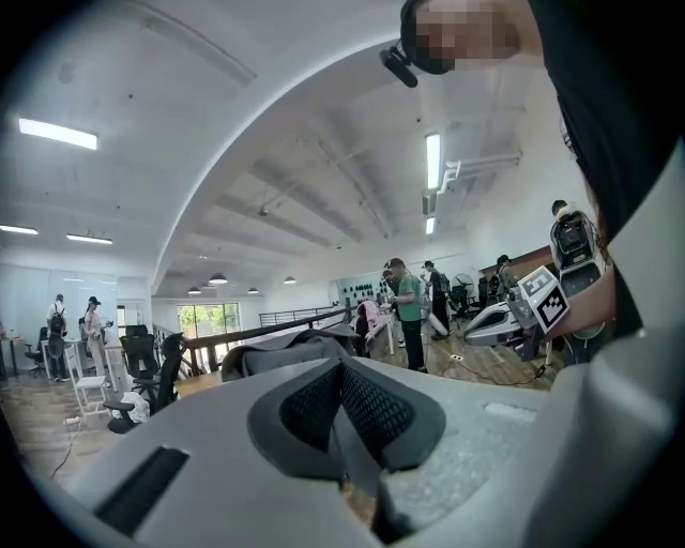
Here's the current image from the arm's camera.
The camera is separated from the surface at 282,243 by 5.923 m.
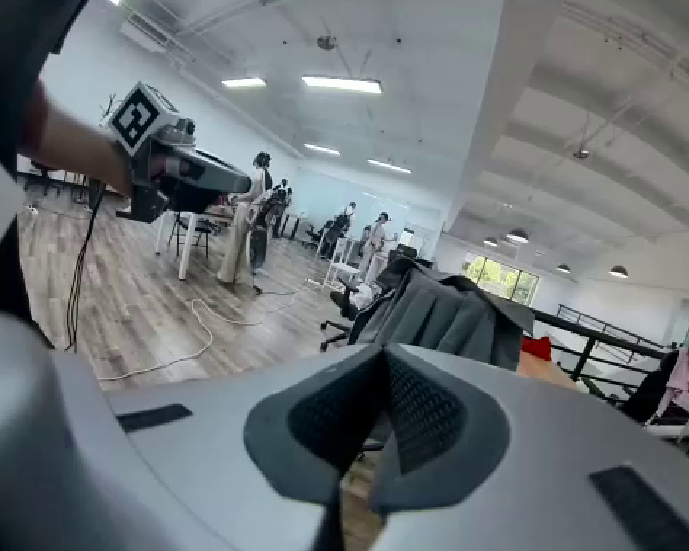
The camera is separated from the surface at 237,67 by 3.390 m.
